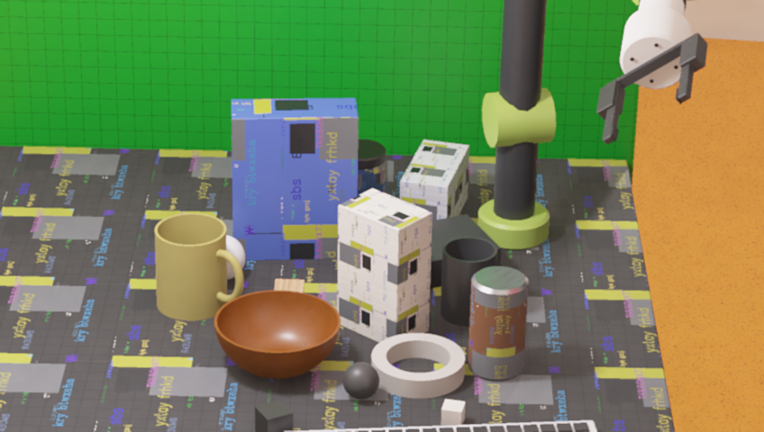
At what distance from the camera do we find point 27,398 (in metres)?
2.730

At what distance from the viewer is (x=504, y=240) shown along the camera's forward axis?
3.068 metres

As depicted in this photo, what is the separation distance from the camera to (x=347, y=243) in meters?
2.835

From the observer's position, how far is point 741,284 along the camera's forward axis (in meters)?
4.297

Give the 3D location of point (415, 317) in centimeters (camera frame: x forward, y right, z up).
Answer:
(285.3, 4.1, -12.2)

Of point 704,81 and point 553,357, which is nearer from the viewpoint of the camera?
point 553,357

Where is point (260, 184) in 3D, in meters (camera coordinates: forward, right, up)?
(2.989, -0.152, 0.039)

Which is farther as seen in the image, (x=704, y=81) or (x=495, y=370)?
(x=704, y=81)

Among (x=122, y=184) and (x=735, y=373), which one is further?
(x=735, y=373)

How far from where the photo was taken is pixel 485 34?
324.2 centimetres

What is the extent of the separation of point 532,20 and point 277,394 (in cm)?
57.9

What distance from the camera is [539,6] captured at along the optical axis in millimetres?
2941

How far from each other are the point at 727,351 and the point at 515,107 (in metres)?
1.220

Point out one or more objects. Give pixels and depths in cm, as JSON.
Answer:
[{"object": "block", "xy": [273, 418], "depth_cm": 264.2}, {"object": "box", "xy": [384, 265], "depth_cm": 280.5}]

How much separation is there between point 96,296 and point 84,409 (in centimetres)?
26.4

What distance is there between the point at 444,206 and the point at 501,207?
73mm

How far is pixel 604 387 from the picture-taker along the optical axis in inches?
109.26

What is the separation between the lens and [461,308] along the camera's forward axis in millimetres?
2886
